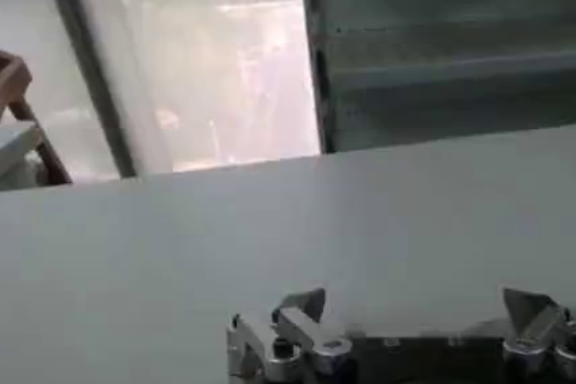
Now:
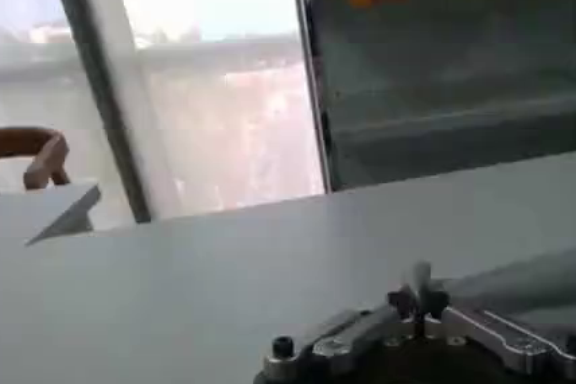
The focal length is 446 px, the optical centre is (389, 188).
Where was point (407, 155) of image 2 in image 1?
[411, 103]
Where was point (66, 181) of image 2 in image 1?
[29, 114]
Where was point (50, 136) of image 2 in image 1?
[8, 62]
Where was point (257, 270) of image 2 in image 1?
[214, 267]
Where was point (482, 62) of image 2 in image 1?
[503, 2]
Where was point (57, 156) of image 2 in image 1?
[15, 86]
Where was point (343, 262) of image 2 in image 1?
[333, 263]
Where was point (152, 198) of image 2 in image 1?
[133, 135]
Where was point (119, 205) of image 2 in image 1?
[96, 140]
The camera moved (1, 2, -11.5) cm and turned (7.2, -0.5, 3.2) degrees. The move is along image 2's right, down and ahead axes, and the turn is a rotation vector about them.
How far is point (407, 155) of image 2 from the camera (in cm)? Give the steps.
Match in image 1: (411, 103)
Lens distortion: small
Without the rotation = (411, 103) rotated by (-7.2, 0.5, -3.2) degrees = (411, 159)
Parallax in x = 411 - 407 = 4 px, too small to triangulate
Estimated depth ≈ 148.7 cm
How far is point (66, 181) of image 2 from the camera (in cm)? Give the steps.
Match in image 1: (29, 114)
Lens distortion: small
Without the rotation = (29, 114) rotated by (-7.2, 0.5, -3.2) degrees = (37, 191)
Parallax in x = 37 - 66 = -29 px
Pixels from centre = 37 - 389 = -352 px
Depth = (focal length · move right - pixels from centre · move ahead) / parallax = (446 · 1 - (-352) · (-11.5)) / (-29) = (446 - 4048) / (-29) = -3602 / (-29) = 124.2 cm
